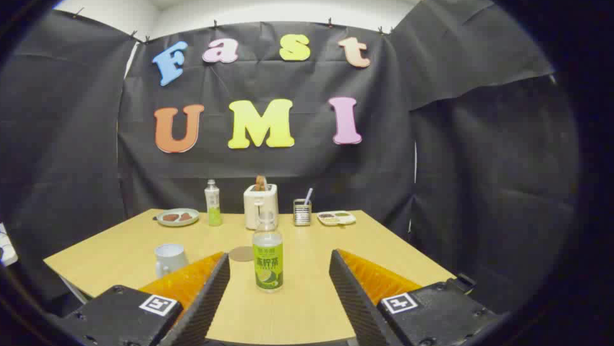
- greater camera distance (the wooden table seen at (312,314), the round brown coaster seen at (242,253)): the round brown coaster
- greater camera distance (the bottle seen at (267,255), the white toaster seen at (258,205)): the white toaster
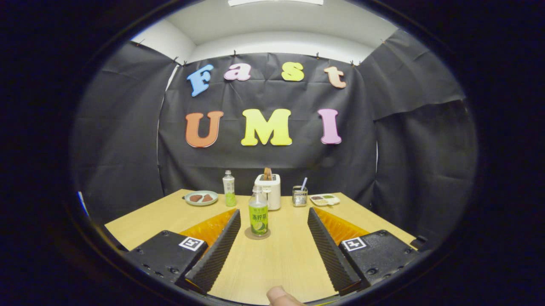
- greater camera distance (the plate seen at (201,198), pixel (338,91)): pixel (338,91)
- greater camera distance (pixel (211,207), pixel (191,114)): pixel (191,114)
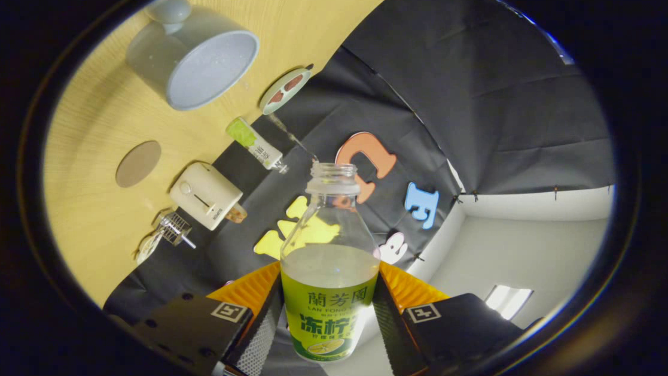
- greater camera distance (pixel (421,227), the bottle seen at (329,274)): pixel (421,227)
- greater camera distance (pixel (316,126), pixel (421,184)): pixel (421,184)
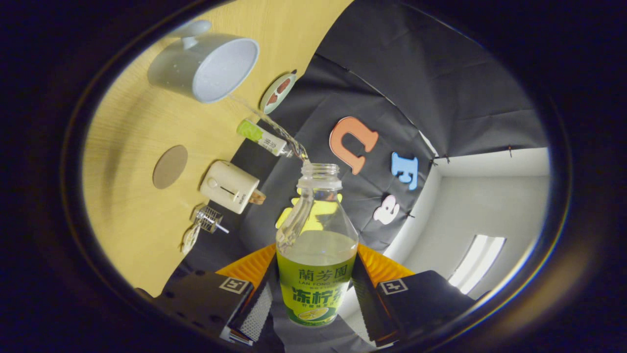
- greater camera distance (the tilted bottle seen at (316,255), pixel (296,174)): pixel (296,174)
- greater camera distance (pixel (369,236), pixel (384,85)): pixel (369,236)
